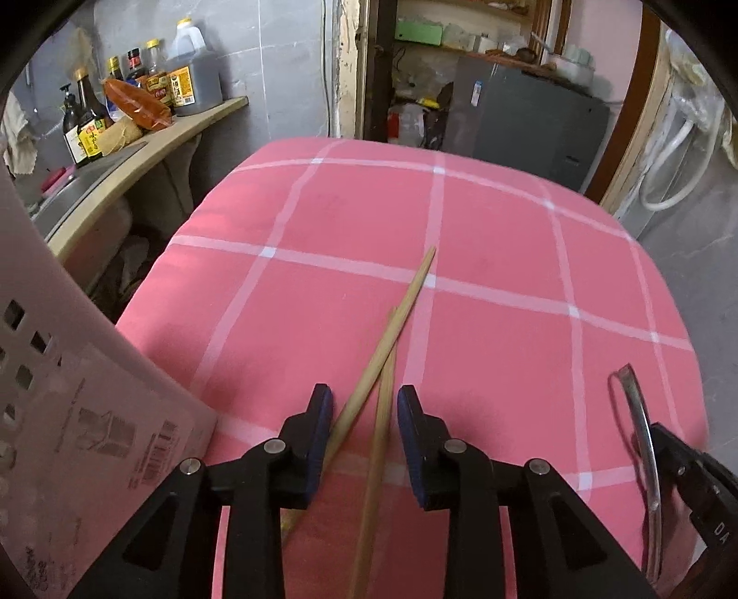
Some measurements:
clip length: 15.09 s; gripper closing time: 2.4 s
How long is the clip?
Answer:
15.09 s
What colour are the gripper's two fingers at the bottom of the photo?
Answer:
The gripper's fingers are black.
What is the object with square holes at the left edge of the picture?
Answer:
It is a pale plastic basket or container with a barcode label on its side.
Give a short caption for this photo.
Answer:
Gripper reaching toward two thin wooden sticks
Which is closer: the pink table at <508, 240>, the spot at pixel <345, 561>?
Answer:
The pink table at <508, 240> and the spot at pixel <345, 561> differ in depth, and the closer of them is the spot at pixel <345, 561>.
